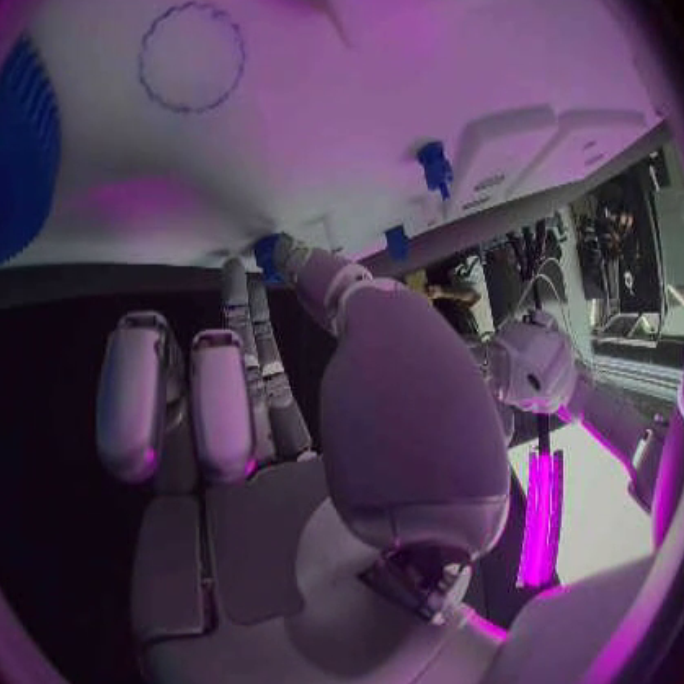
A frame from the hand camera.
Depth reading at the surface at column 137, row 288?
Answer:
approximately 4.4 inches
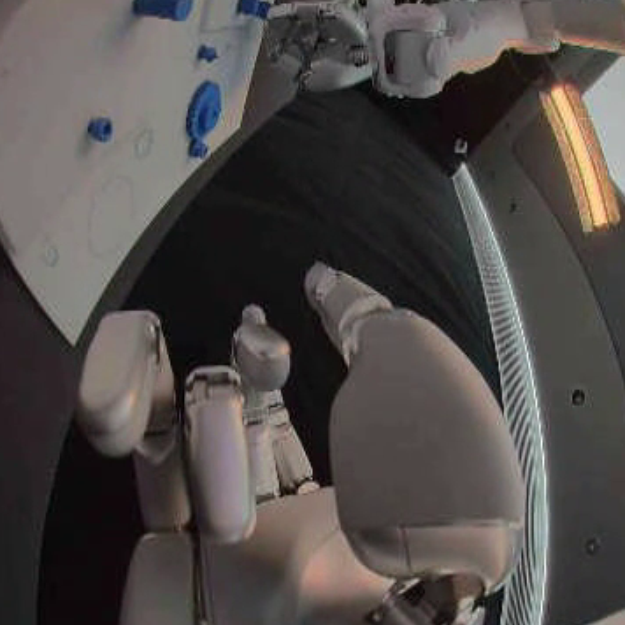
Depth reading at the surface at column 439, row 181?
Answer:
approximately 79.0 inches
